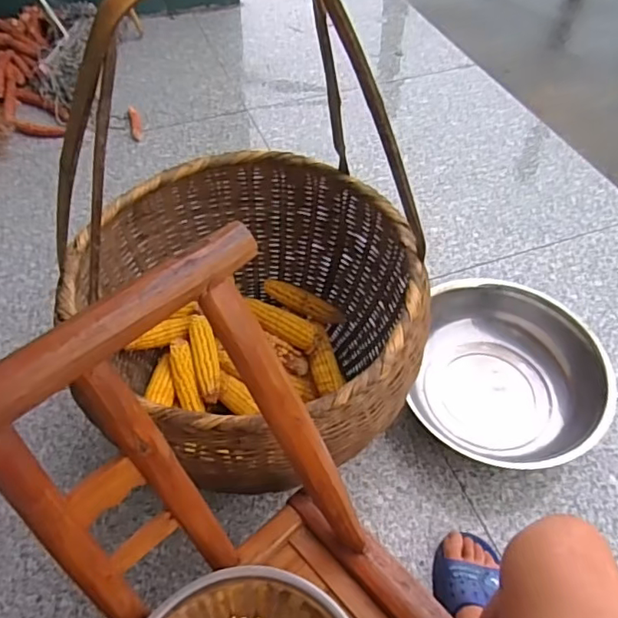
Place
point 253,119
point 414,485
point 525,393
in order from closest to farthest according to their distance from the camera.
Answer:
point 414,485 < point 525,393 < point 253,119

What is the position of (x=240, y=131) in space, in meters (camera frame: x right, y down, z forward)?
(-0.201, -0.518, 1.647)

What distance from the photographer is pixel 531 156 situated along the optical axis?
61.74 inches

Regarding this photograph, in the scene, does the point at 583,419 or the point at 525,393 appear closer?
the point at 583,419

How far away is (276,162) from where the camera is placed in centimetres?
94.1

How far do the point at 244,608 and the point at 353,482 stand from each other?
0.423 m

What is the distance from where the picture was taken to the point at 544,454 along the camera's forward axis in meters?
0.961

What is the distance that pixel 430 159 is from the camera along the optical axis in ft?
5.152

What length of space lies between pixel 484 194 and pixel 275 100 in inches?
27.87

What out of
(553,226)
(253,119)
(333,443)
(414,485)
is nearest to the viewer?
(333,443)

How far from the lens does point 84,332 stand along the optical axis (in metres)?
0.395

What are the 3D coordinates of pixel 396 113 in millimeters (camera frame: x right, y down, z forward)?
(265, -597, 1721)

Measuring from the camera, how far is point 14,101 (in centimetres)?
172.0

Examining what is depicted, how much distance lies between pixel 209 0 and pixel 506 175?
1.391m

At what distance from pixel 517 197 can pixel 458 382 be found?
24.17 inches

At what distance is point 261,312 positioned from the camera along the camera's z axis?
1.054 metres

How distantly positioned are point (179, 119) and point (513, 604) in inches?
61.87

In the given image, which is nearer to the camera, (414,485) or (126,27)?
(414,485)

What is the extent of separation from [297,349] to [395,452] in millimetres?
254

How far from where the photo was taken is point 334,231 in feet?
3.437

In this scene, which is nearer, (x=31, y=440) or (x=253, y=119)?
(x=31, y=440)

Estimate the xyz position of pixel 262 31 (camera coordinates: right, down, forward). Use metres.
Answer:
(-0.168, -1.000, 2.033)

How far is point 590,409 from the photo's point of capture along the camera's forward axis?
99.2cm
